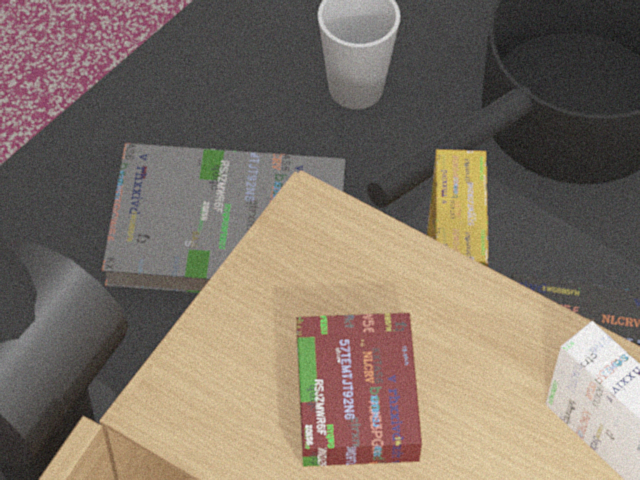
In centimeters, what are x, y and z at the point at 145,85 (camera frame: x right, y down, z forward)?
(-15.2, -13.5, 142.0)

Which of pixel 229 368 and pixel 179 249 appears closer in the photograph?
pixel 229 368

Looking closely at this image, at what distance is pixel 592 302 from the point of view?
1258 mm

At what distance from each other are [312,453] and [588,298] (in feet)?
1.189

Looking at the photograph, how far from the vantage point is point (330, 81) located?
139.2cm

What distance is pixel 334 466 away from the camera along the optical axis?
0.994 m

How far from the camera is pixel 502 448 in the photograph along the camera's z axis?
1.001m

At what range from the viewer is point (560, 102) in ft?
4.619

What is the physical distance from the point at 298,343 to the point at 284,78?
0.464 meters

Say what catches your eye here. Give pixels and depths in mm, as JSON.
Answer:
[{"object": "cup", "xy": [357, 63], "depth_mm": 1343}, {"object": "book", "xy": [193, 210], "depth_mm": 1321}]

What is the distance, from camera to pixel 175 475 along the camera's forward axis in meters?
1.178

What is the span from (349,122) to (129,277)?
24.3 centimetres

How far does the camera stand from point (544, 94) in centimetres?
141.3

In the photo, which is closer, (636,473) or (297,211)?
(636,473)

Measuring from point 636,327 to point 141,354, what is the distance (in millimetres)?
383

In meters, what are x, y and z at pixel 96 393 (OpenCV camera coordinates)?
(-0.167, 0.115, 1.217)

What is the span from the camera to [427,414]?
3.325 feet

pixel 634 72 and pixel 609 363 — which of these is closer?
pixel 609 363
